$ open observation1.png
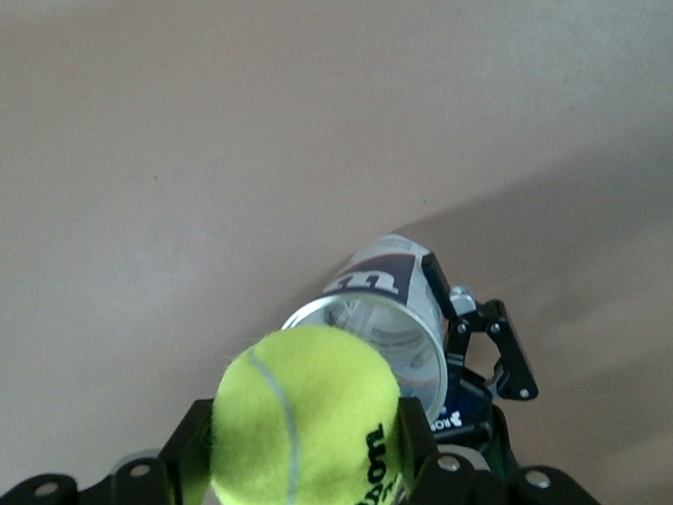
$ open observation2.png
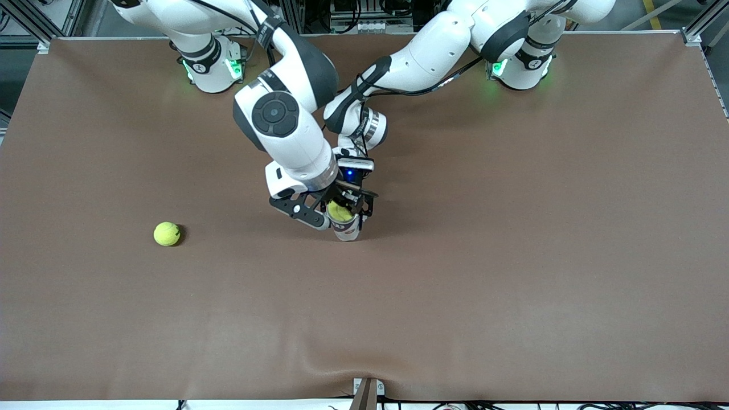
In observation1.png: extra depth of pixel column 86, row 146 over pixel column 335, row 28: 2.2 inches
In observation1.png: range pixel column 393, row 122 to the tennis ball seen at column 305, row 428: 11.5 inches
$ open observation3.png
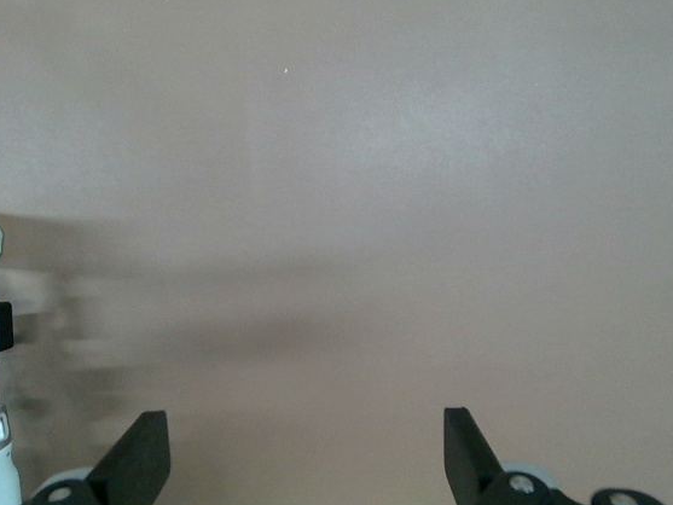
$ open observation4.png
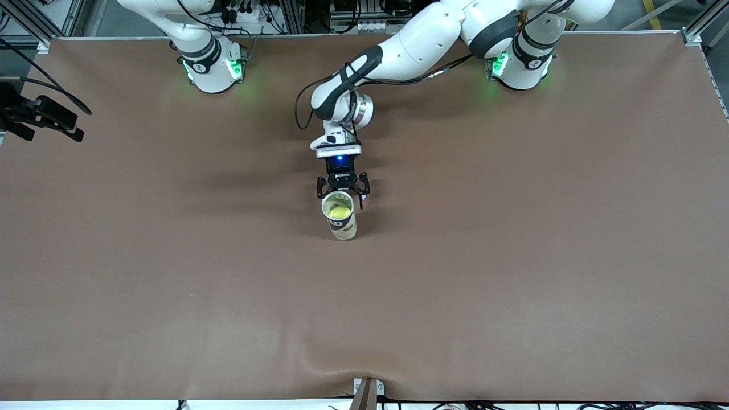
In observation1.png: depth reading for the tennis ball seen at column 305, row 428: 5.4 inches
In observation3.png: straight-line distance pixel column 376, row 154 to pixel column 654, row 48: 14.4 inches
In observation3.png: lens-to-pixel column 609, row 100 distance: 22.9 inches
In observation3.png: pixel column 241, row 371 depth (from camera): 25.4 inches
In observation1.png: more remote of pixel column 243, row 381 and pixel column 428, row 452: pixel column 243, row 381
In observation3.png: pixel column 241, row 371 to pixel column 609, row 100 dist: 23.5 inches
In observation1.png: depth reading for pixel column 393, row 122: 14.8 inches
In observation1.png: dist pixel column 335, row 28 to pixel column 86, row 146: 9.8 inches
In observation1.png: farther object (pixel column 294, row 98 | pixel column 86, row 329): pixel column 86, row 329
